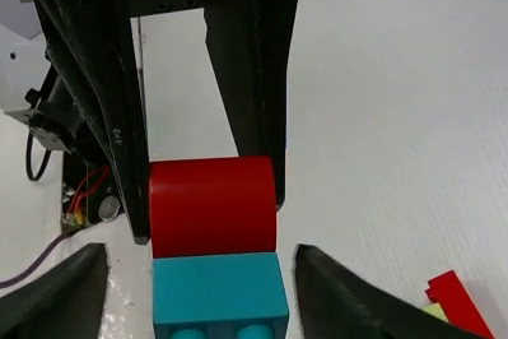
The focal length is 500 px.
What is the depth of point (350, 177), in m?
0.439
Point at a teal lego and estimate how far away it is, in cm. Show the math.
Pixel: (219, 306)
Endpoints: (155, 328), (287, 320)
Apparent size = sqrt((287 - 155)^2 + (328 - 320)^2) = 132 px
True size ≈ 2.9 cm
Distance = focal length * true size / apparent size = 500 * 2.9 / 132 = 11.0 cm
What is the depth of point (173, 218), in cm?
12.5
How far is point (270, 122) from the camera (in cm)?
13.5
